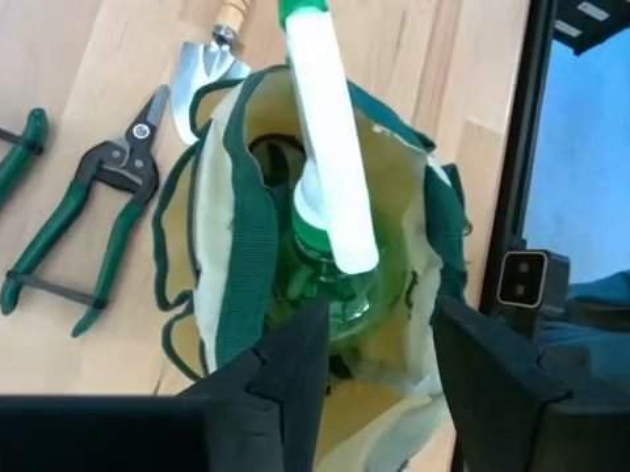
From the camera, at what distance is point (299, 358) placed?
7.0 cm

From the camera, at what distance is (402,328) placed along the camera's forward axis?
188 millimetres

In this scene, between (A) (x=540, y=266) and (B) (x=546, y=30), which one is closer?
(A) (x=540, y=266)

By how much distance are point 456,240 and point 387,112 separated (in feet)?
0.21

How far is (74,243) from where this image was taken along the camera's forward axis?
271 millimetres

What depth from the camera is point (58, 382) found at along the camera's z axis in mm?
264

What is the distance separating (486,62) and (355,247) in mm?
322

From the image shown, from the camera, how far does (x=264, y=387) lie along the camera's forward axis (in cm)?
6.1

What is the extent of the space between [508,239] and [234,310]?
27.3 cm

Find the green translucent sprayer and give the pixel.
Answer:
[336,268]

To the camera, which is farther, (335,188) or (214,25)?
(214,25)

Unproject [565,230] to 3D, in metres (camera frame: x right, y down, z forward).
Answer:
(0.837, -0.020, 1.368)

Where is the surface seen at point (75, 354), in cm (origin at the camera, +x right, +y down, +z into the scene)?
(-14.7, 7.3, 26.8)

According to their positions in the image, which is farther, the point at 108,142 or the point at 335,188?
the point at 108,142

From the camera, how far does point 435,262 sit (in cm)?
18.3

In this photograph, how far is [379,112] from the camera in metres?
0.19

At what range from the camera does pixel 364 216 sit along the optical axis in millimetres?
129

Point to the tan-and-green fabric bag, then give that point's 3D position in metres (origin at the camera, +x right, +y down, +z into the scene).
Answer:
(222, 249), at (-0.037, 0.006, 0.174)

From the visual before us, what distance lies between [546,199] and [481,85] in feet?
3.82
